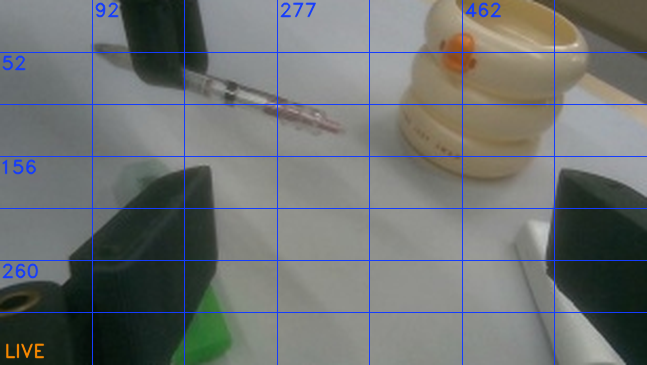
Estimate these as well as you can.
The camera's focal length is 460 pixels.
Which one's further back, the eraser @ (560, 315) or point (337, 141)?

Point (337, 141)

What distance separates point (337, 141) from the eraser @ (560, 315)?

17.1 cm

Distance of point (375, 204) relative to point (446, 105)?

7.6 cm

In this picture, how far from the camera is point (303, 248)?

24.6 cm

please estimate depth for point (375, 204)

27.8 cm

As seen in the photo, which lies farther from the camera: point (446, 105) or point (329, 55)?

Point (329, 55)

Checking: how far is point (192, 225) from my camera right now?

8.4 cm

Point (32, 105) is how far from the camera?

29.4 cm

